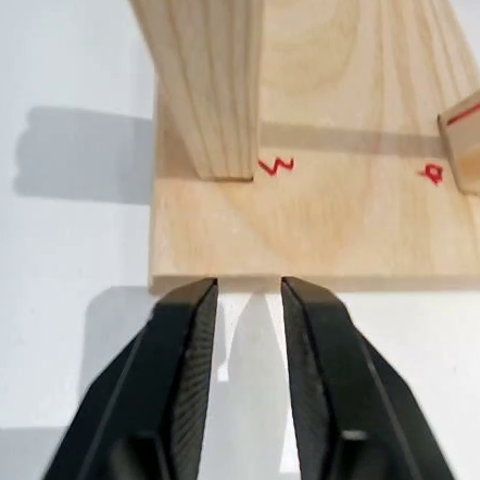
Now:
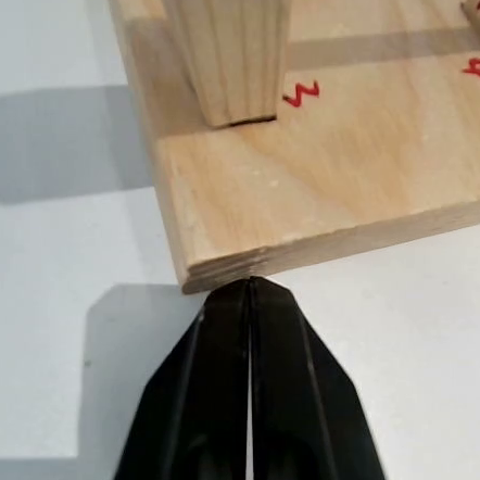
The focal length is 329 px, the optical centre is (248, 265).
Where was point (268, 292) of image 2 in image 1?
on the gripper
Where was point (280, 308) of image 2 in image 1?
on the gripper
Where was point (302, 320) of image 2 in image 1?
on the gripper
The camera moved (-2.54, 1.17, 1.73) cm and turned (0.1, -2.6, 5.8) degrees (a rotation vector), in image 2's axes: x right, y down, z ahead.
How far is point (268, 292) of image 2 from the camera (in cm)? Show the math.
Match in image 1: it moves with the camera, so can't triangulate
Depth ≈ 8.5 cm
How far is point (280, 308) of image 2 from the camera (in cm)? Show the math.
Match in image 1: it moves with the camera, so can't triangulate
Depth ≈ 7.9 cm
